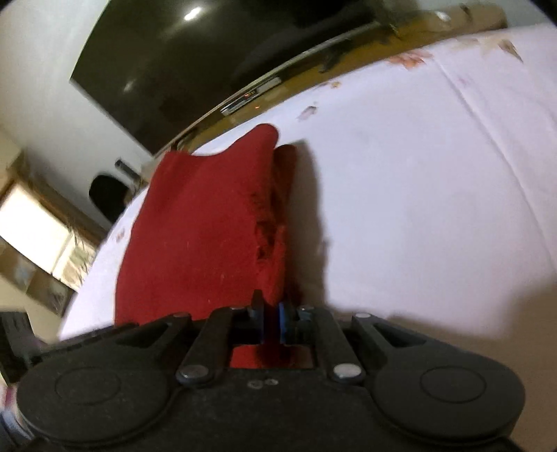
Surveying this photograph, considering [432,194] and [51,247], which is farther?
[51,247]

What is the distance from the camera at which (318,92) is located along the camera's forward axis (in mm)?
315

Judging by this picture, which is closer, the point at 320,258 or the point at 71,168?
the point at 320,258

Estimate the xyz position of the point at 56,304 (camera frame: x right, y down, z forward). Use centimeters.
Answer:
(-168.7, 53.5, 145.8)

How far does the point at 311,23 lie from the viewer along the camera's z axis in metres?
0.544

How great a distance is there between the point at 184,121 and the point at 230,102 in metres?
0.237

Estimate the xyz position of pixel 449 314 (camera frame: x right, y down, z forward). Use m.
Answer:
(0.079, 0.034, 0.090)

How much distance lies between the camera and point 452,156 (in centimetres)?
13.2

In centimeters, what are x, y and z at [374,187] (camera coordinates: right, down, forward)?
(6.8, -3.3, 16.1)

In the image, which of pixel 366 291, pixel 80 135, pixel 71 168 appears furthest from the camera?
pixel 71 168

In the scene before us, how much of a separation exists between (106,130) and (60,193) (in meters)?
1.067

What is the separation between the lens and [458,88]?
0.514ft

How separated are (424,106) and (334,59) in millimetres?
587

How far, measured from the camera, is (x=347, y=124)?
22.4cm

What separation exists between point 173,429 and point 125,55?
3.639 ft

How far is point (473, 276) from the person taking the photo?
0.091 metres

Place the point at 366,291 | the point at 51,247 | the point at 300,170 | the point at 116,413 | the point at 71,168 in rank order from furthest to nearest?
the point at 51,247 → the point at 71,168 → the point at 300,170 → the point at 366,291 → the point at 116,413

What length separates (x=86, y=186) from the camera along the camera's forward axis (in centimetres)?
174.0

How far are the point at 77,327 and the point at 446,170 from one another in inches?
24.41

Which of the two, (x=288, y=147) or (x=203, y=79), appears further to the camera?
(x=203, y=79)

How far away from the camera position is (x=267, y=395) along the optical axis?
0.051m

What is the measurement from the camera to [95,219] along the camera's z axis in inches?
79.52

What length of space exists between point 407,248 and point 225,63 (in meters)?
0.854
